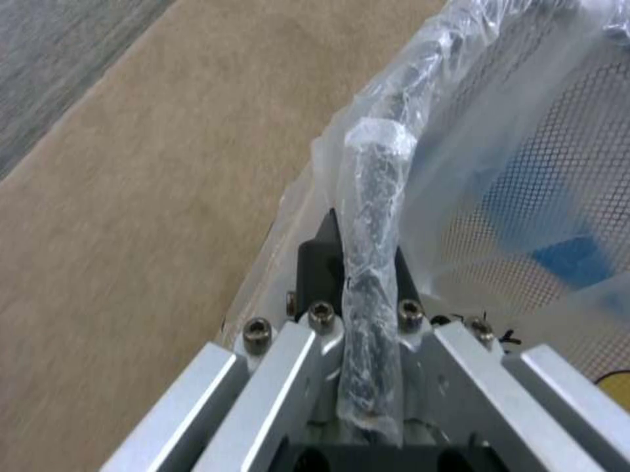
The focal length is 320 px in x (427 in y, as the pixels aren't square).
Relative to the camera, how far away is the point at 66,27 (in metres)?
0.472

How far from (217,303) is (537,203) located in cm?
33.2

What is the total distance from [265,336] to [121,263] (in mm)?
349

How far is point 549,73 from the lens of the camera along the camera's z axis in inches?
5.85

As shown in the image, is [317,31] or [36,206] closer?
[36,206]

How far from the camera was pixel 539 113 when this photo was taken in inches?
6.49

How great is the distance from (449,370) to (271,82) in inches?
21.43

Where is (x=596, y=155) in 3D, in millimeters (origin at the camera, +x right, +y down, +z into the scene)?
(152, -33, 170)

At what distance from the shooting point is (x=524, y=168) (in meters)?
0.189

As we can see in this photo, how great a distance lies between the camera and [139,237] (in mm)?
388

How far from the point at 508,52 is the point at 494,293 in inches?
5.59

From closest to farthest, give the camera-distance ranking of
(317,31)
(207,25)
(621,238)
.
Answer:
1. (621,238)
2. (207,25)
3. (317,31)

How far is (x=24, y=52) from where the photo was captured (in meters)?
0.437

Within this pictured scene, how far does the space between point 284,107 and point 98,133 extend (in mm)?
278

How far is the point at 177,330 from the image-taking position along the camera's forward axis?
36.3 centimetres

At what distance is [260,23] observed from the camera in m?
0.610

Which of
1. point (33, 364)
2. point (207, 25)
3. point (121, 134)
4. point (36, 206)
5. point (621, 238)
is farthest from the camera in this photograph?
point (207, 25)

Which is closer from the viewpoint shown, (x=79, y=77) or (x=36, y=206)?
(x=36, y=206)

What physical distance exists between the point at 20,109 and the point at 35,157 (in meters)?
0.069

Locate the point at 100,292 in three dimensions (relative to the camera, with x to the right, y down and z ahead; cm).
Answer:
(-24.3, 4.6, 35.2)

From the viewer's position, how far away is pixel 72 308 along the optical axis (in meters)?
0.338

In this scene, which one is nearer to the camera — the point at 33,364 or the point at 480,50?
the point at 480,50

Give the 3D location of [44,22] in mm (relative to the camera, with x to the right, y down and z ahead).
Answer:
(-404, -241, 463)
